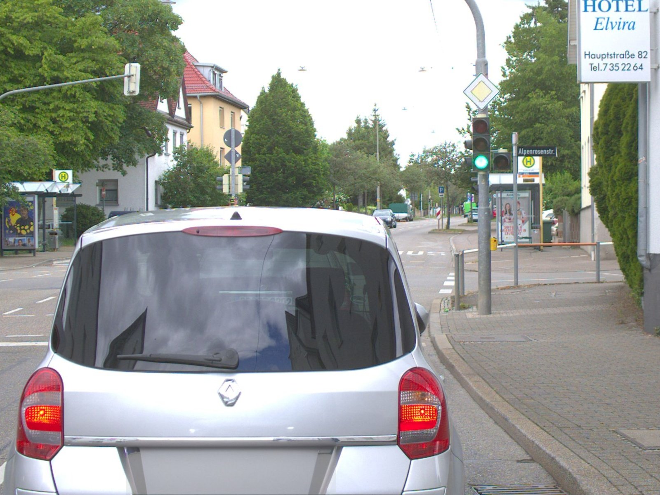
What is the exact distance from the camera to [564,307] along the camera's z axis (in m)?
22.2

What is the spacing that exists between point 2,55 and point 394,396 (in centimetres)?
5896

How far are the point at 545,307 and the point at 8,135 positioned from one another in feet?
102

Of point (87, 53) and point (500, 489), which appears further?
point (87, 53)

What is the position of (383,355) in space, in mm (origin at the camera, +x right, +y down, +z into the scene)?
(181, 368, 4853)

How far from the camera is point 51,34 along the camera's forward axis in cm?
6311

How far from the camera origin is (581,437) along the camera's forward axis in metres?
9.36

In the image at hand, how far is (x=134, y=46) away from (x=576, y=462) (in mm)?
60378

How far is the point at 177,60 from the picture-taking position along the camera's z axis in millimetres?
68520

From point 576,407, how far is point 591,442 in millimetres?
1688

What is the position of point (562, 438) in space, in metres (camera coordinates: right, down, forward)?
(1.53, 1.25, 9.37)

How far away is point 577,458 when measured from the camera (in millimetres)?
8558

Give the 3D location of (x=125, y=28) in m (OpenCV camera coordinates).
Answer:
(-9.91, -10.56, 68.37)

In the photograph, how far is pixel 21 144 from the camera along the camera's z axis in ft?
169

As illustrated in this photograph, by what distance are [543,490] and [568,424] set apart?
1808mm

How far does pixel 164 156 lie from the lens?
79.6m

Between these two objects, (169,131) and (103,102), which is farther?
(169,131)

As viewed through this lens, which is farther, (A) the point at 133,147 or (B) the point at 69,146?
(A) the point at 133,147

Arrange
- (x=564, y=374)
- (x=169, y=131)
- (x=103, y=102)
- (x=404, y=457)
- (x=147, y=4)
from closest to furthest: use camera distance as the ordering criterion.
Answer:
(x=404, y=457) → (x=564, y=374) → (x=103, y=102) → (x=147, y=4) → (x=169, y=131)

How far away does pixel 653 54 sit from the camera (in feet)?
52.5

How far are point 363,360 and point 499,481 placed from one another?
153 inches

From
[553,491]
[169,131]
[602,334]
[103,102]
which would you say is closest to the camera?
[553,491]

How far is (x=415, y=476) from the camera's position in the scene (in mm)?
4804
